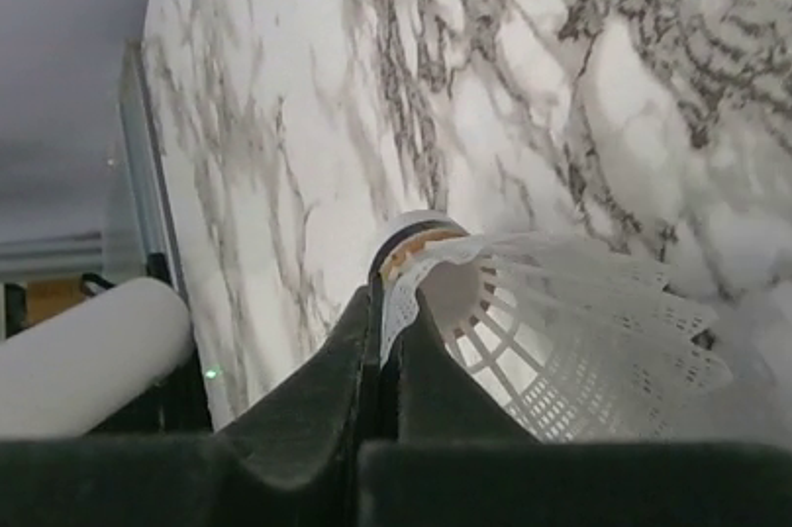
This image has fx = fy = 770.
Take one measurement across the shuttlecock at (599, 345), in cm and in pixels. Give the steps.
Actual size ≈ 6.0 cm
Endpoints: (385, 307), (727, 368)
Size in pixels = √((727 − 385)² + (368 − 307)²) = 347 px
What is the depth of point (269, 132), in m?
0.334
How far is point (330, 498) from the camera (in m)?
0.044
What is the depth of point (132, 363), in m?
0.489
